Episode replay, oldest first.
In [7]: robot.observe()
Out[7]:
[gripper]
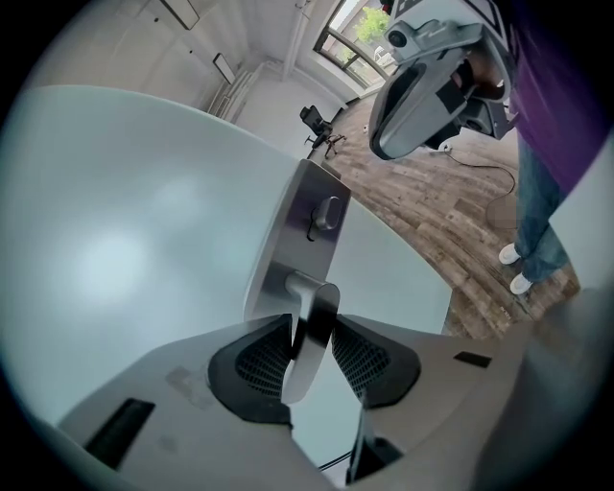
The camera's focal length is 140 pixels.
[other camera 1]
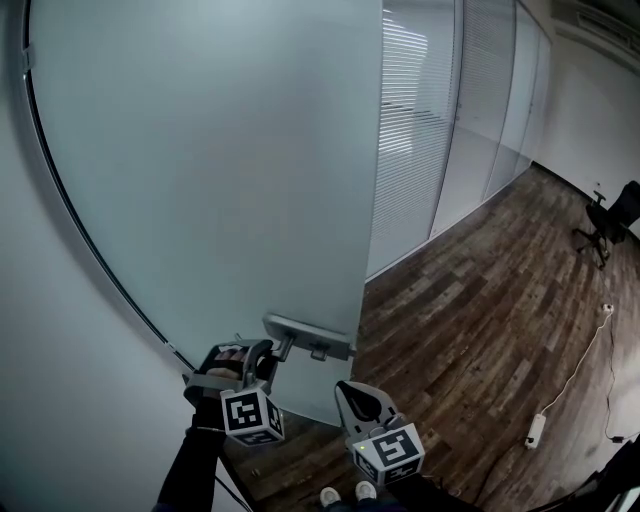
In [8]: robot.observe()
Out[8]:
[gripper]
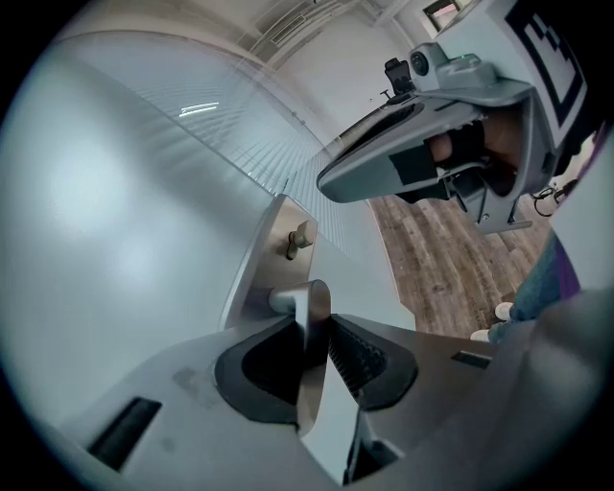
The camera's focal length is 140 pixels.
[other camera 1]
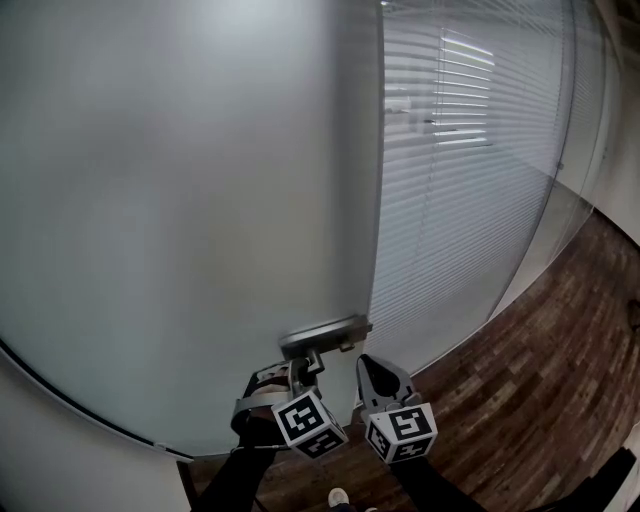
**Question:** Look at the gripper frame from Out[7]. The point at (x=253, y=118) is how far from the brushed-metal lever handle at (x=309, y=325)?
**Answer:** 4885mm

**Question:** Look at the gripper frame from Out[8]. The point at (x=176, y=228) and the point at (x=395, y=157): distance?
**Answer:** 259mm

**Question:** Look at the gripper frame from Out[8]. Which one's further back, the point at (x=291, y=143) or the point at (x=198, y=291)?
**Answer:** The point at (x=291, y=143)

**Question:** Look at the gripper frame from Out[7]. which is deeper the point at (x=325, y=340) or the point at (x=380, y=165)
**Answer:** The point at (x=380, y=165)

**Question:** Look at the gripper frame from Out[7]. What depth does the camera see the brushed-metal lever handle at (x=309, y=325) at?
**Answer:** 82mm

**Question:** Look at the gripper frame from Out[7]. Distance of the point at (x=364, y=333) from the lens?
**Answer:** 64mm

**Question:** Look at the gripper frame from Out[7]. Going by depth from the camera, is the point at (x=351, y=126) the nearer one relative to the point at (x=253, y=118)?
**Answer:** Yep

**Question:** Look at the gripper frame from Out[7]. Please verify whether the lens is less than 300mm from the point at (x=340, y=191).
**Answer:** Yep

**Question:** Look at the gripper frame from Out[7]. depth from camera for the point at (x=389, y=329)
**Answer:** 64mm

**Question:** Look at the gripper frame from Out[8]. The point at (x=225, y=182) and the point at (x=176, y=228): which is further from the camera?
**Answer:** The point at (x=225, y=182)

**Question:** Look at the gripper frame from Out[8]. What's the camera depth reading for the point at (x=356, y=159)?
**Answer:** 80mm

